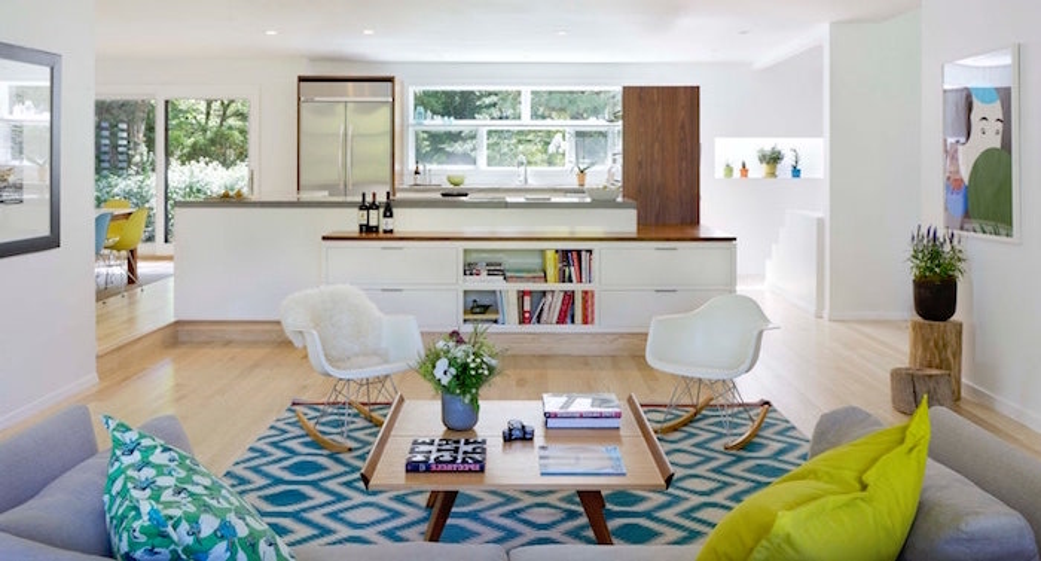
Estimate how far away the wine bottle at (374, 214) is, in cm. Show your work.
Edge pixels: (374, 191), (373, 233)
Physical size ≈ 29.7 cm
Apparent size = √((374 - 373)² + (233 - 191)²) = 42 px
Focal length ≈ 1060 px
Distance from the camera = focal length · physical size / apparent size = 1060 · 29.7 / 42 = 749.6 cm
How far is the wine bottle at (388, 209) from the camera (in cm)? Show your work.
Edge pixels: (388, 190), (388, 233)
Physical size ≈ 30.1 cm
Apparent size = 233 - 190 = 43 px
Distance from the camera = focal length · physical size / apparent size = 1060 · 30.1 / 43 = 742.0 cm
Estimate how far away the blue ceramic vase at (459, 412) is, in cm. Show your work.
Edge pixels: (457, 394), (457, 431)
Physical size ≈ 13.6 cm
Apparent size = 431 - 394 = 37 px
Distance from the camera = focal length · physical size / apparent size = 1060 · 13.6 / 37 = 389.6 cm
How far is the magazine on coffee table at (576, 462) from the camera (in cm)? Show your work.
Edge pixels: (538, 460), (623, 460)
Physical size ≈ 27.9 cm
Apparent size = 623 - 538 = 85 px
Distance from the camera = focal length · physical size / apparent size = 1060 · 27.9 / 85 = 347.9 cm
